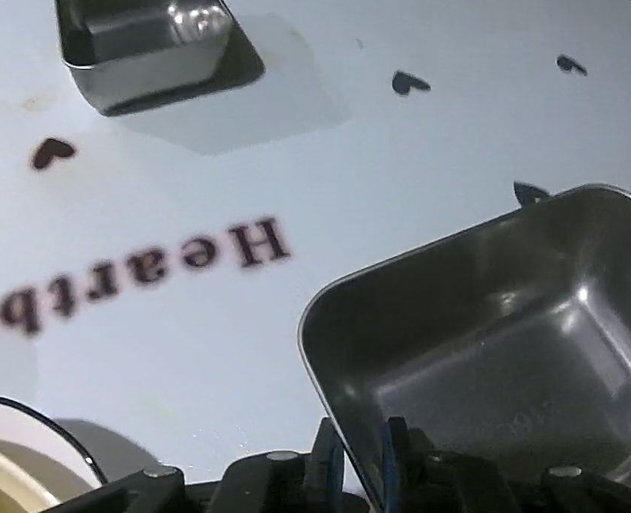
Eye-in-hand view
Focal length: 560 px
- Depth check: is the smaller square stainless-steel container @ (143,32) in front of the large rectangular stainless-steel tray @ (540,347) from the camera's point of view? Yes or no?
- No.
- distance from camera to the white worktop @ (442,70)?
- 373 millimeters.
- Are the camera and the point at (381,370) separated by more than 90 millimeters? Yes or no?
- Yes.
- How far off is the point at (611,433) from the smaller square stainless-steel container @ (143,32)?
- 378 millimeters.
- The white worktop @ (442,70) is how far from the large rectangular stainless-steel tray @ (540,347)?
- 243 millimeters.
